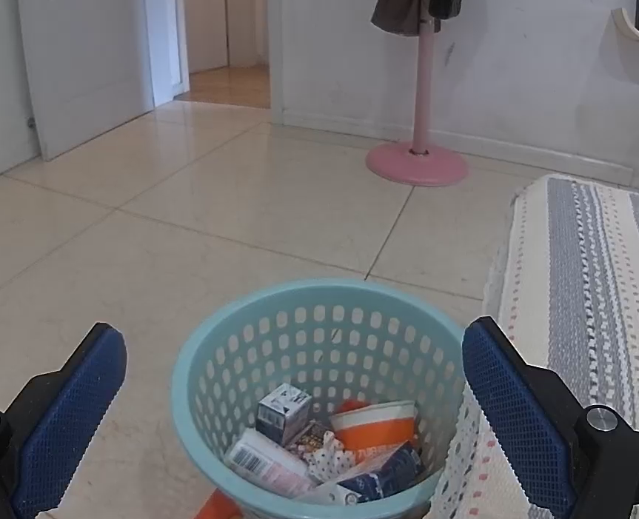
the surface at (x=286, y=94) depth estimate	1.89 meters
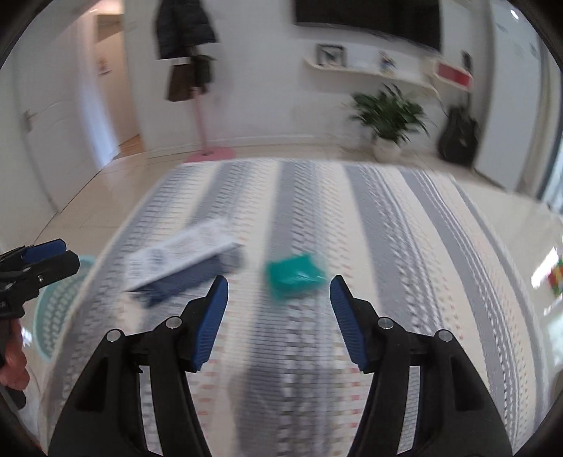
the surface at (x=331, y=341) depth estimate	0.17 meters
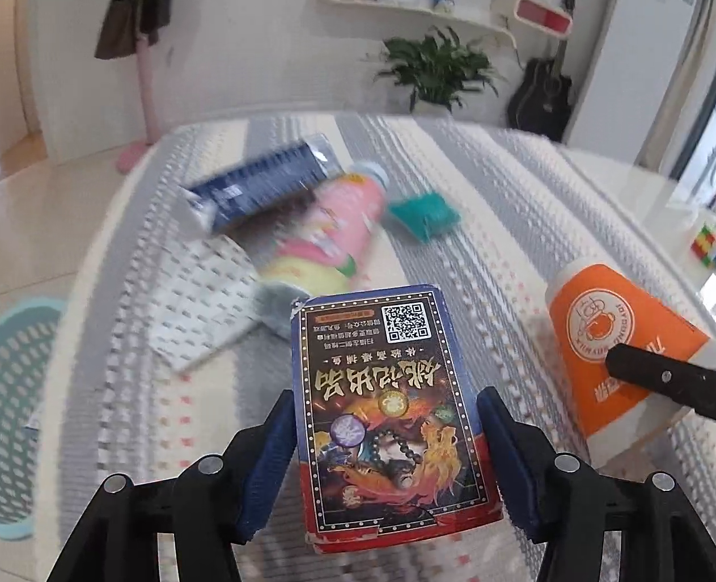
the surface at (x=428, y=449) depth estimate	0.09 meters
